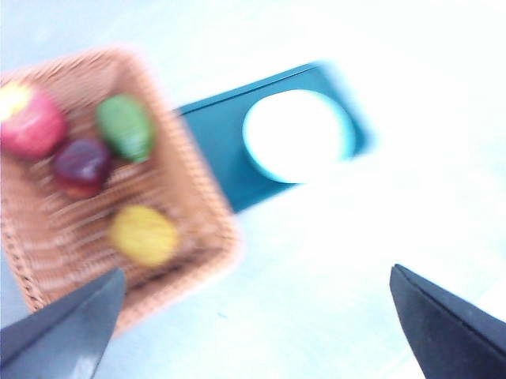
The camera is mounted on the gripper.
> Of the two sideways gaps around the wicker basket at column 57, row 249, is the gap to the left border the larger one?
no
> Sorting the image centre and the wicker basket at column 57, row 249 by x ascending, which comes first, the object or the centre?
the object
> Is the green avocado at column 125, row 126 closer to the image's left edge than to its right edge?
yes
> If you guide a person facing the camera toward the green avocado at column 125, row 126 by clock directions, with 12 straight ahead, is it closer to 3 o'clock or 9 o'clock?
3 o'clock
